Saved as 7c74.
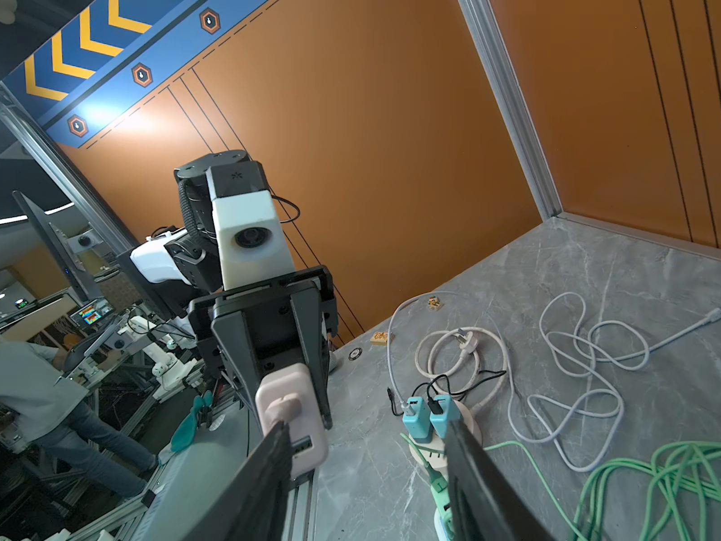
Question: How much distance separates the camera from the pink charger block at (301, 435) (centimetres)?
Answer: ~14.0 cm

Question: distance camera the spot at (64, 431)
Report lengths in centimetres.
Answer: ~211.5 cm

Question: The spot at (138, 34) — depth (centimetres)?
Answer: ~67.1 cm

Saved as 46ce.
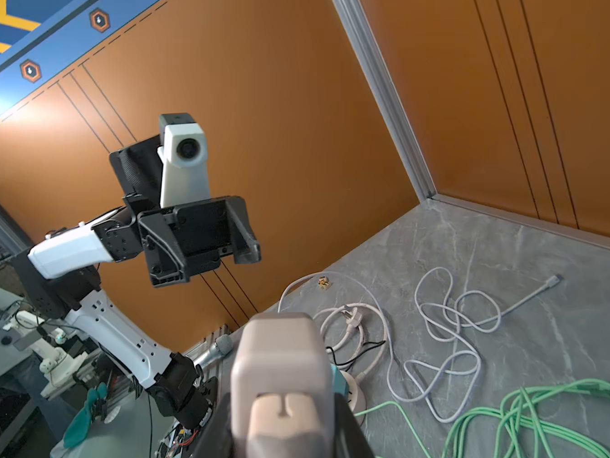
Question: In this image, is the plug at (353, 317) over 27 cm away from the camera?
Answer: Yes

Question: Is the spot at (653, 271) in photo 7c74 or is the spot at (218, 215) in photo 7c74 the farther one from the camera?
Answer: The spot at (653, 271) in photo 7c74

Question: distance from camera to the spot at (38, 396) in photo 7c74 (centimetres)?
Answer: ~197.9 cm

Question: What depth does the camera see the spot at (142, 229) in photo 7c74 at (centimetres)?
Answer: ~81.1 cm

